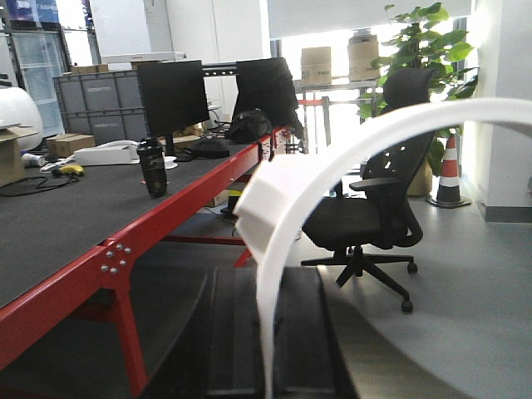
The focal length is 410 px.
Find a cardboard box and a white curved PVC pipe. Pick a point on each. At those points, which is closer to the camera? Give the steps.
Cardboard box: pixel (61, 145), depth ≈ 200.4 cm
White curved PVC pipe: pixel (287, 186), depth ≈ 10.0 cm
Compare the depths: 10.0 < 200.4
Closer: white curved PVC pipe
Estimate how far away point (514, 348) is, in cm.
160.0
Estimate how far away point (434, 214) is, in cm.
284.7
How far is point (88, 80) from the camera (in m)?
2.110
